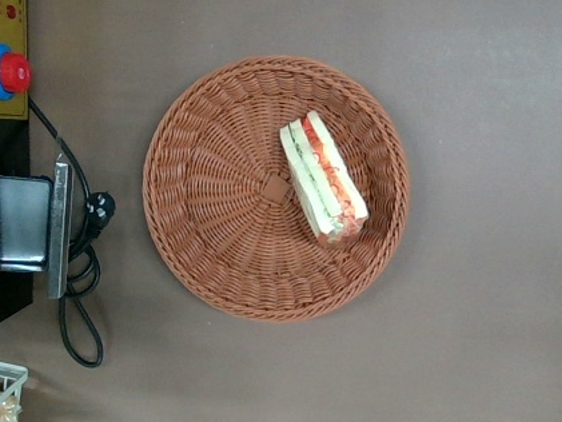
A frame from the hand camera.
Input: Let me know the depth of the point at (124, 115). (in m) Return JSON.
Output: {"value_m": 0.615}
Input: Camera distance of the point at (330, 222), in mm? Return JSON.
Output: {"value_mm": 506}
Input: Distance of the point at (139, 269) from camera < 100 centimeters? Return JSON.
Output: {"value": true}
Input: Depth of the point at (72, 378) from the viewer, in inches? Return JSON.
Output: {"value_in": 26.3}
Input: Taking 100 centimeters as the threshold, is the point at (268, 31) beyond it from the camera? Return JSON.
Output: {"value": false}
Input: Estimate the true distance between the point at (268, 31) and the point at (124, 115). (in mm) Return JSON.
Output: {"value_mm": 194}
